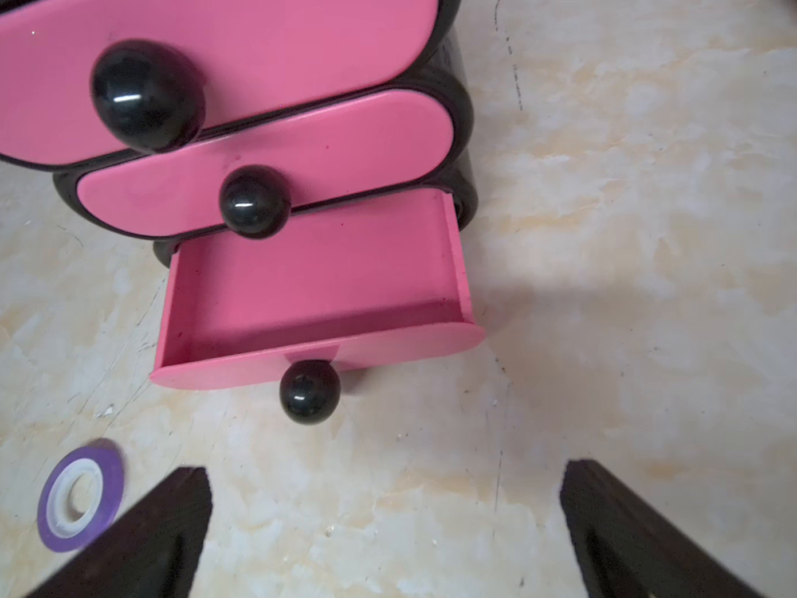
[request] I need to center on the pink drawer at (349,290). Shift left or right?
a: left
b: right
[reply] a
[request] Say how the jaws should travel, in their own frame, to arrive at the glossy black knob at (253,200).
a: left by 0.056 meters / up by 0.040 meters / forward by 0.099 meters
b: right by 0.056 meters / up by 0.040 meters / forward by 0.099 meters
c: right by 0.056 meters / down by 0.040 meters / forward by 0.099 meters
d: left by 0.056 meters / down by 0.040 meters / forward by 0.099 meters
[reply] a
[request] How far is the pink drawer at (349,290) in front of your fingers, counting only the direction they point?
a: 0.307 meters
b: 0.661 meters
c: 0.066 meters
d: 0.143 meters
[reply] d
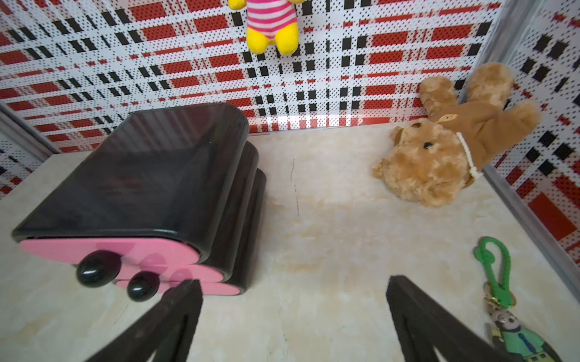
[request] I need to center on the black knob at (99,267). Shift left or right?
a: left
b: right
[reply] a
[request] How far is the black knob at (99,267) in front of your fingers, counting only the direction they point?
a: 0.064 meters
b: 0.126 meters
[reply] a
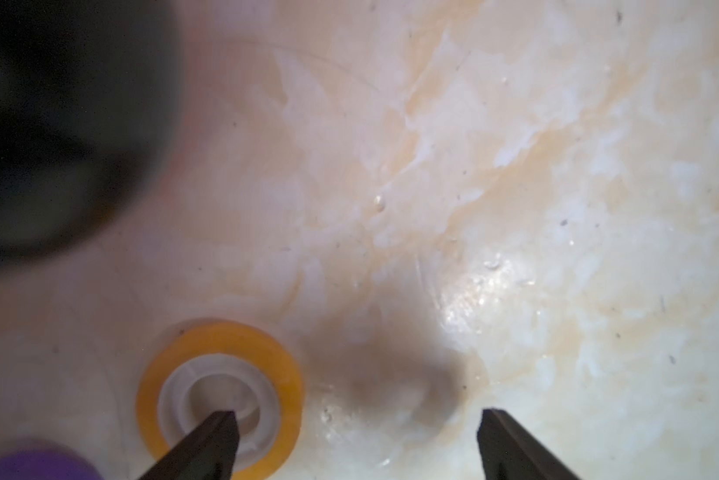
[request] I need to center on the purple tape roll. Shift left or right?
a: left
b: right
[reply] a
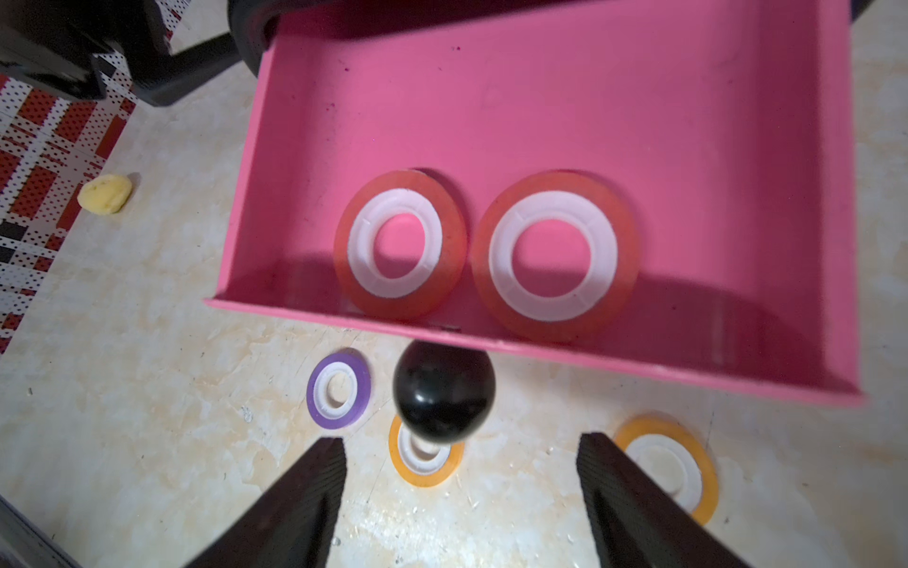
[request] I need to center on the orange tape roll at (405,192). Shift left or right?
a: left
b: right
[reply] a
